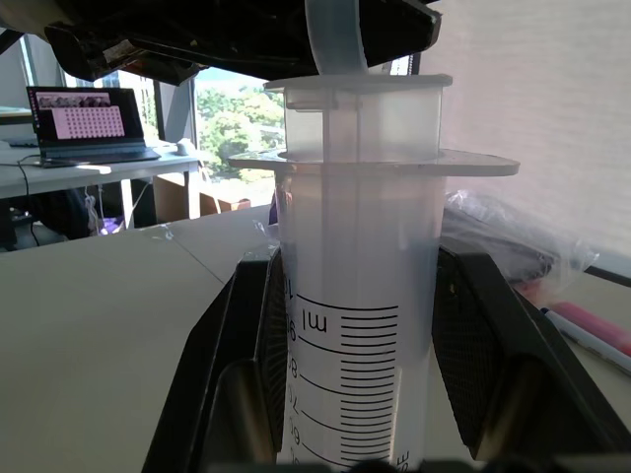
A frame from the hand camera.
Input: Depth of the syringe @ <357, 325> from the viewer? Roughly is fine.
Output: Around 3 inches
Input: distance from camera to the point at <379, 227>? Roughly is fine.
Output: Around 3 inches
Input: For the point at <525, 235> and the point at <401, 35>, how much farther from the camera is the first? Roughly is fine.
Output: Around 16 inches
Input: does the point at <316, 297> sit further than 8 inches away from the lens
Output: No
